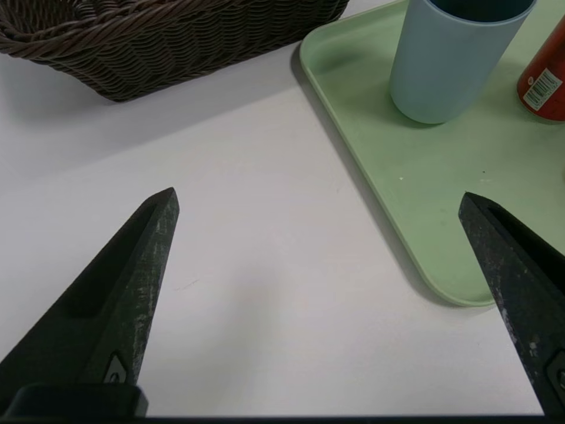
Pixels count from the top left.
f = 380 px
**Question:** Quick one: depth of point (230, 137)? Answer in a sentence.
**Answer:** The camera is separated from point (230, 137) by 313 millimetres.

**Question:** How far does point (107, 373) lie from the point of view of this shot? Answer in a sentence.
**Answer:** Measured from the camera, point (107, 373) is 71 millimetres away.

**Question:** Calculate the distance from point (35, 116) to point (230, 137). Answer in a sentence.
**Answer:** From point (35, 116) to point (230, 137) it is 176 millimetres.

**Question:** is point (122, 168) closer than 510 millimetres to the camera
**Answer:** yep

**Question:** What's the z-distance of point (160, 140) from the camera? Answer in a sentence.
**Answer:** The camera's distance to point (160, 140) comes out to 315 millimetres.

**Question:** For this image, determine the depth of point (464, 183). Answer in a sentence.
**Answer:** The distance between the lens and point (464, 183) is 282 millimetres.

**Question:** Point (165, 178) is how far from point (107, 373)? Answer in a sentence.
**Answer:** The real-world distance between point (107, 373) and point (165, 178) is approximately 243 millimetres.

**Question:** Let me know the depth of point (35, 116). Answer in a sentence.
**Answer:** The camera sees point (35, 116) at a depth of 332 millimetres.

